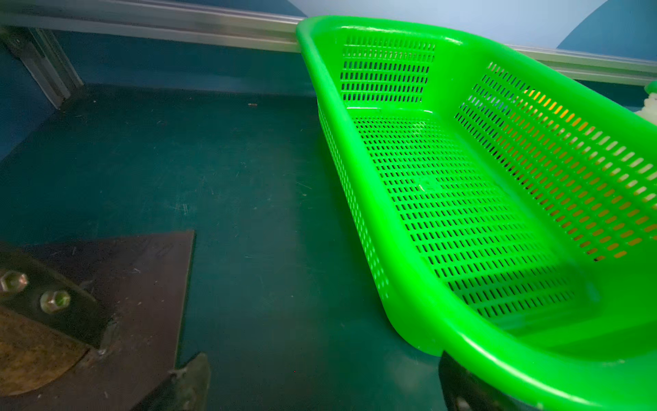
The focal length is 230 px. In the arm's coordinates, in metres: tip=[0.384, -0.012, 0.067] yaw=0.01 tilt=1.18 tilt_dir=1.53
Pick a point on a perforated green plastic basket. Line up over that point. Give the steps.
Perforated green plastic basket: at (496, 170)
Going straight down, the gripper lands at: (313, 374)
Gap right in the image: about 0.234 m
Gap up in the image: about 0.215 m
Image right, in the arm's axes = (cos(yaw), sin(yaw)) = (cos(0.01), sin(0.01)) = (1.000, 0.010)
Image up, in the arm's axes = (-sin(yaw), cos(yaw)) = (-0.010, 1.000)
Move = gap right * image right + gap up * image up = 0.234 * (1.000, 0.010) + 0.215 * (-0.010, 1.000) = (0.232, 0.217) m
Target = tip + move = (0.384, -0.012) + (0.232, 0.217) = (0.616, 0.205) m
Distance to move = sqrt(0.232^2 + 0.217^2) = 0.318 m
Already lined up (within 0.02 m)? 0.318 >= 0.02, so no
